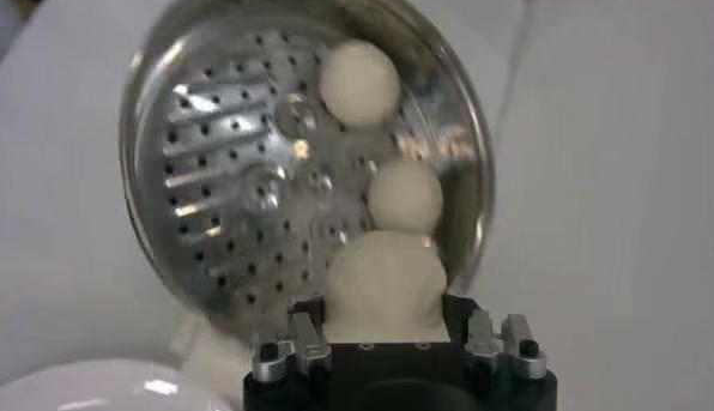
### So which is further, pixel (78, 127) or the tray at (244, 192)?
pixel (78, 127)

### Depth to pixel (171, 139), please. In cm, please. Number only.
30.3

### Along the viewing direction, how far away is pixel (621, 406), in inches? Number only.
14.8

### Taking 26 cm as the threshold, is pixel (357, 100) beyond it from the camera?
yes

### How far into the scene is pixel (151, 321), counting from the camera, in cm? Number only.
41.4

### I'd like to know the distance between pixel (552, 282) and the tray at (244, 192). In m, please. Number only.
0.397

